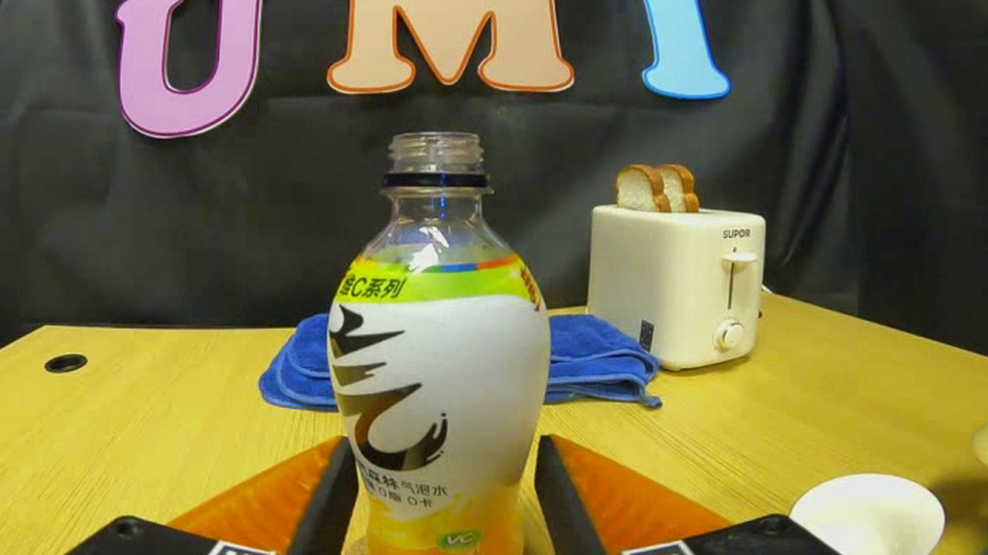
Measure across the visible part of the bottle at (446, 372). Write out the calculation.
Actual span ≈ 5.7 cm
Edge pixels: (331, 372), (547, 372)
Span in the image = 547 - 331 = 216 px
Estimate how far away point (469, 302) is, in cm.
10.6
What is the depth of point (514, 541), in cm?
13.5
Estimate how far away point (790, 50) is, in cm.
59.5
